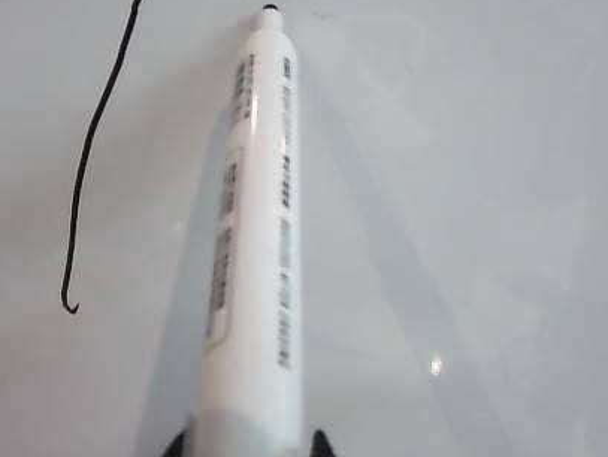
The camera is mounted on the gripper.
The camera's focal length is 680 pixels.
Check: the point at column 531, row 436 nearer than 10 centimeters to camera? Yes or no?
No.
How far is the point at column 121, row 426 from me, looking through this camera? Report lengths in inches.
Roughly 9.4 inches.
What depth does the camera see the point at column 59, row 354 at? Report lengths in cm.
Roughly 23.6 centimeters.
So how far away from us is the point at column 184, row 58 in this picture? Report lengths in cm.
Roughly 19.5 centimeters.
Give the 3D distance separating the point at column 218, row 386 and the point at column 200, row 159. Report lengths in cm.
Roughly 11.3 centimeters.
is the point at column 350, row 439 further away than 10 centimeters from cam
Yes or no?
Yes.
